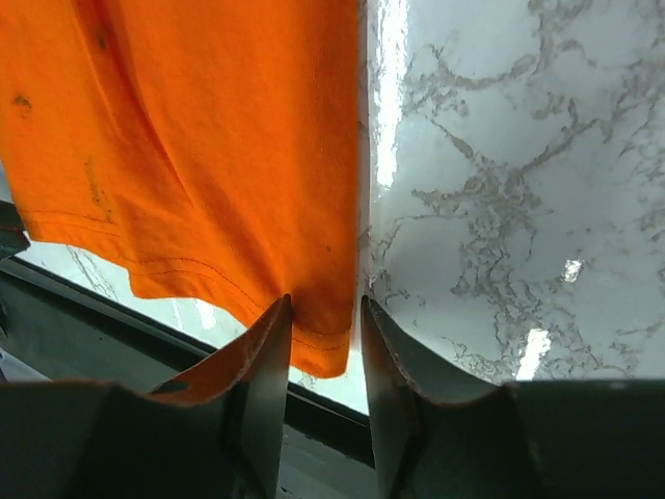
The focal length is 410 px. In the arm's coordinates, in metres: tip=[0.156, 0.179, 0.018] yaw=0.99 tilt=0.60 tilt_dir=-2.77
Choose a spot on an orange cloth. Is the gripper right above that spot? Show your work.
Orange cloth: pixel (179, 142)
Where the gripper would land: (325, 307)
Offset right in the picture: about -0.061 m
Offset up in the picture: about 0.052 m
Picture right, in the arm's axes = (cos(yaw), sin(yaw)) = (cos(0.99), sin(0.99)) = (0.549, 0.836)
Picture up, in the arm's axes = (-sin(yaw), cos(yaw)) = (-0.836, 0.549)
Move = offset right * picture right + offset up * picture up = -0.061 * (0.549, 0.836) + 0.052 * (-0.836, 0.549) = (-0.077, -0.022) m
New position = tip + move = (0.156, 0.179) + (-0.077, -0.022) = (0.079, 0.157) m
Distance to move = sqrt((-0.077)^2 + (-0.022)^2) = 0.080 m
Lined up (within 0.02 m)? 0.080 >= 0.02, so no
